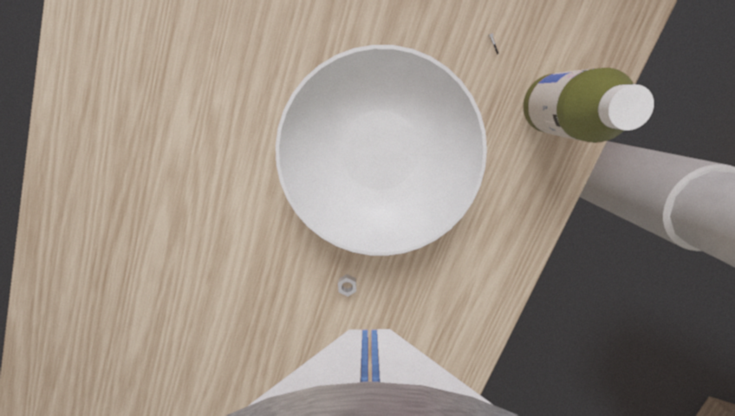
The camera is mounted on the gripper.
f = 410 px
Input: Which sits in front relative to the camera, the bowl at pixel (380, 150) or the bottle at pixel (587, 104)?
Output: The bottle.
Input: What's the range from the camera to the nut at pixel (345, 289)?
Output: 45 cm.
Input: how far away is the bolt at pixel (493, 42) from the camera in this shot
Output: 38 cm.
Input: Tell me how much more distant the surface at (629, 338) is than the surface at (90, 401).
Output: 100 cm.
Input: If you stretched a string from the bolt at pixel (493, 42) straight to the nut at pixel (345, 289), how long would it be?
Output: 29 cm.
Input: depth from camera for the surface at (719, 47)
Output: 123 cm.
